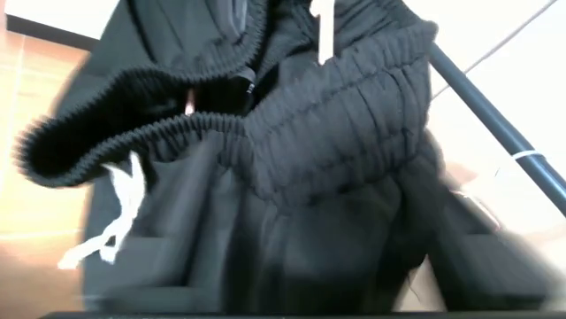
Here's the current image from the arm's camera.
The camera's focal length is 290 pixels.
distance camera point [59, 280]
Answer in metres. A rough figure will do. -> Approximately 1.05 metres.
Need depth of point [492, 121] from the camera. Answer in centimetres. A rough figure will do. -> Around 36 centimetres.
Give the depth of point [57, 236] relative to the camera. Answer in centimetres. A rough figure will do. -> 108 centimetres, roughly.
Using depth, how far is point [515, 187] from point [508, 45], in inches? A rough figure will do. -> Roughly 11 inches in a straight line.
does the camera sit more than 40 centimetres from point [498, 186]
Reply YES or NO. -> YES.
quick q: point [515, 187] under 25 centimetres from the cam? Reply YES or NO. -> NO.
